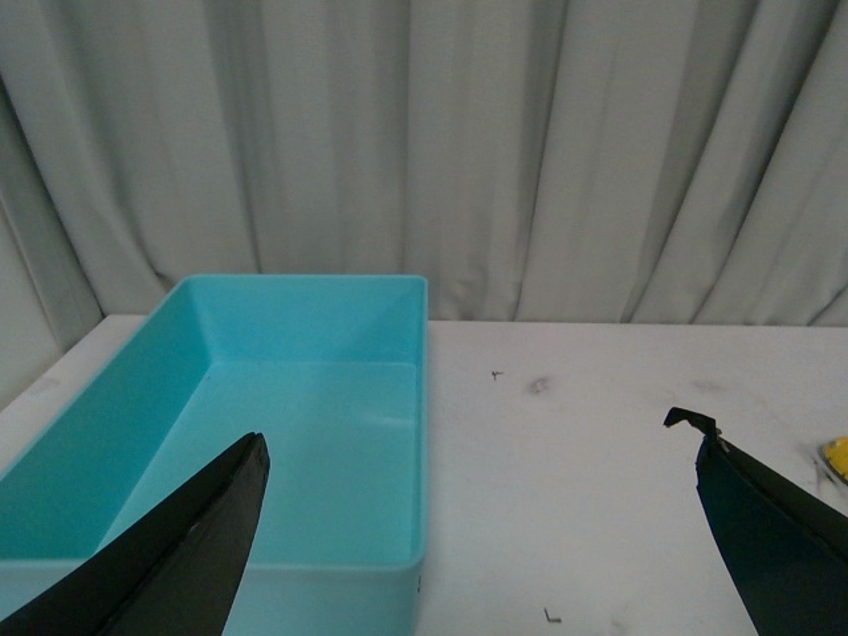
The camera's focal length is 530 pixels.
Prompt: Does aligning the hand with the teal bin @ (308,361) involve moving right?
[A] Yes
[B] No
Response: [B] No

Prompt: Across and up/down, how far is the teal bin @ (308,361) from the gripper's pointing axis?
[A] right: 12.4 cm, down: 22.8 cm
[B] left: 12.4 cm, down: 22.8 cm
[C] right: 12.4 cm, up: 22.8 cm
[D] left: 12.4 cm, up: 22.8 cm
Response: [B] left: 12.4 cm, down: 22.8 cm

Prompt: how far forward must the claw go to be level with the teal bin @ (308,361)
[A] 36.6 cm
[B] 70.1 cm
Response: [A] 36.6 cm

